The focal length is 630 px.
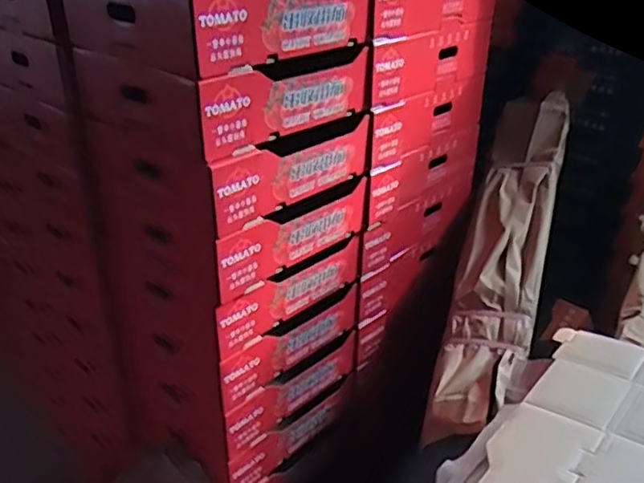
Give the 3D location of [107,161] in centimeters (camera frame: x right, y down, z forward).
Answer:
(-31.7, -11.8, 93.2)

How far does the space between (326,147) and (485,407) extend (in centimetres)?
46.9

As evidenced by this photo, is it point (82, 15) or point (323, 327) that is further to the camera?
point (323, 327)

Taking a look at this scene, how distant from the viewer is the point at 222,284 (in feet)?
2.774

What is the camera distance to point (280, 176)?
863 millimetres

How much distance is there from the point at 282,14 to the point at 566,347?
55.8 centimetres

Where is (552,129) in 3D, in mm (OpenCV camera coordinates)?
(476, -232, 1310)

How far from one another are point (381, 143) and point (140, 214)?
38.4 cm

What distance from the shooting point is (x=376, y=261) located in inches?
44.13

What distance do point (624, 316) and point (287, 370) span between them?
554 millimetres

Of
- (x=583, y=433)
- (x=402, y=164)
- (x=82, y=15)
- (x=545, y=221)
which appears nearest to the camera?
(x=583, y=433)

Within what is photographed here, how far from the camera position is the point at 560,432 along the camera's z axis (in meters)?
0.682

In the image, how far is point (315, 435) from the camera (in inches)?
46.76

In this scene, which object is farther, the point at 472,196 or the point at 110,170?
the point at 472,196

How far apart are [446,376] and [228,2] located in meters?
0.697

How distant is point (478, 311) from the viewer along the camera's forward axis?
113.5 cm

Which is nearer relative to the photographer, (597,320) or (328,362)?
(328,362)

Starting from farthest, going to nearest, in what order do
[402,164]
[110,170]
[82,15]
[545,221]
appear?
[545,221] → [402,164] → [110,170] → [82,15]

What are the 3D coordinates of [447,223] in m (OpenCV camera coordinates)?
(0.256, -0.037, 1.290)

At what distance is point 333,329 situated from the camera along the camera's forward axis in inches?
43.15

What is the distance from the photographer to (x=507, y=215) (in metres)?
1.226

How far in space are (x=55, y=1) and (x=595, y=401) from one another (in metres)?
0.851

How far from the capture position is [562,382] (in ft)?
2.482
